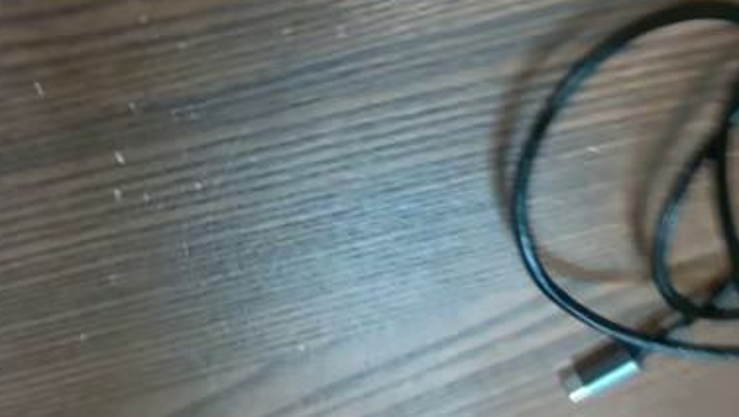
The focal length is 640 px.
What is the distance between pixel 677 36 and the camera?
0.548 ft

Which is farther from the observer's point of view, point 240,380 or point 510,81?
point 240,380

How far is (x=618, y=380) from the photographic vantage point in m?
0.230

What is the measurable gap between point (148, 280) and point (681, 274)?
0.566ft

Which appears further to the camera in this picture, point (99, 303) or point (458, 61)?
point (99, 303)

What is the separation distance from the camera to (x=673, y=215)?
190 millimetres

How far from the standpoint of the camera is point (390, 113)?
173 millimetres

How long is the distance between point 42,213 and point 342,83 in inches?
3.38

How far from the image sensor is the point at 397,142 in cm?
17.7

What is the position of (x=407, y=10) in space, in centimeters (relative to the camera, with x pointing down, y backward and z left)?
(-4.8, -16.0, -1.0)

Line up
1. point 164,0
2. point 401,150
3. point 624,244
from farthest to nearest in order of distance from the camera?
point 624,244 > point 401,150 > point 164,0

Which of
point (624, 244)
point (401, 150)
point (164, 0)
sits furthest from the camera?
point (624, 244)

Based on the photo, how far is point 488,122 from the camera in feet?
0.578

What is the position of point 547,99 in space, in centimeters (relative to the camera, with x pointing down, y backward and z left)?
(-3.0, -17.4, -4.9)

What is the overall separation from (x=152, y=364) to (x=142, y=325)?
0.054ft

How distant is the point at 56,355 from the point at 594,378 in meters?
0.182

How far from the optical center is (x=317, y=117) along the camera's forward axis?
0.172m

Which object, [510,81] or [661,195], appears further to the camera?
[661,195]

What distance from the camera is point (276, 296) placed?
0.655 ft

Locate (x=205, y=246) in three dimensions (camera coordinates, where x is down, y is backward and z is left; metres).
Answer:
(0.011, -0.189, 0.046)

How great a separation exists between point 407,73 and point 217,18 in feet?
0.153

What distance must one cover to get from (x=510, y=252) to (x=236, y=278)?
8.4 centimetres

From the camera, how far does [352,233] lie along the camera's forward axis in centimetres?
19.1
